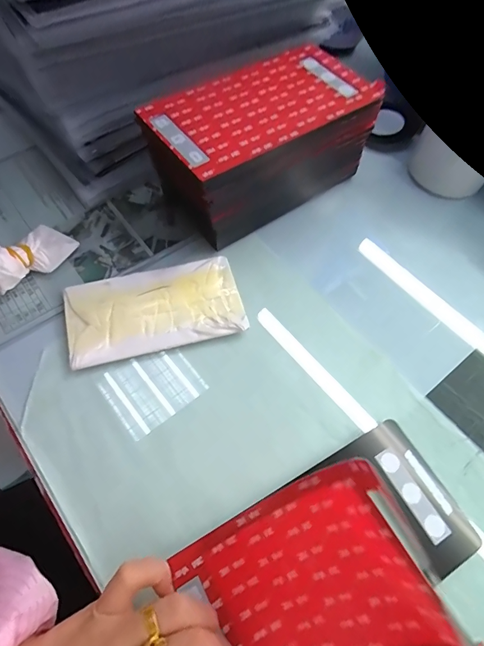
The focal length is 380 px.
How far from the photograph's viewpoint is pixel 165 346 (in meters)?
0.33

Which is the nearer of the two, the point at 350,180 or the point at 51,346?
the point at 51,346

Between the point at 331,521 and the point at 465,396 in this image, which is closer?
the point at 331,521

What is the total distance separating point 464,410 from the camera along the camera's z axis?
1.052 ft

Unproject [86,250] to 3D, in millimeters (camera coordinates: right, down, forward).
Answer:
(-152, -71, 376)

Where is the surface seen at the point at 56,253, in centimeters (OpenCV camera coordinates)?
(-17.4, -6.6, 36.2)

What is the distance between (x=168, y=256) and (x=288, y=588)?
0.945 ft

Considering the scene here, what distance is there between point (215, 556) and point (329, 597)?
0.244 feet

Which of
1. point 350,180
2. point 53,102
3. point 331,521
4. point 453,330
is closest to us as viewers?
point 331,521

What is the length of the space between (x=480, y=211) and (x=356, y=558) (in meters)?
0.42

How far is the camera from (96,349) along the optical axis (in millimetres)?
318

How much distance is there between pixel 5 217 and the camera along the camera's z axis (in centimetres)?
38.3

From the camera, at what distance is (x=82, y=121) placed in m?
0.35

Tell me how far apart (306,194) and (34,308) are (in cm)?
29.0

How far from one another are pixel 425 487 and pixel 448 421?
64mm

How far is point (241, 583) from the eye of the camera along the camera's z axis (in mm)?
241

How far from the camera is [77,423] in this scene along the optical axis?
29.9 cm

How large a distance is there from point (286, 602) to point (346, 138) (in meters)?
0.38

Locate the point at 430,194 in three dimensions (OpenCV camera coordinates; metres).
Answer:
(0.225, -0.154, 0.460)

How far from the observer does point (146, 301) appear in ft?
1.11

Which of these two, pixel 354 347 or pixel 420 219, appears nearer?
pixel 354 347

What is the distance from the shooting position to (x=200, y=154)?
0.30 metres

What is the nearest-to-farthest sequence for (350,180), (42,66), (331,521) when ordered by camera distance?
(331,521) → (42,66) → (350,180)
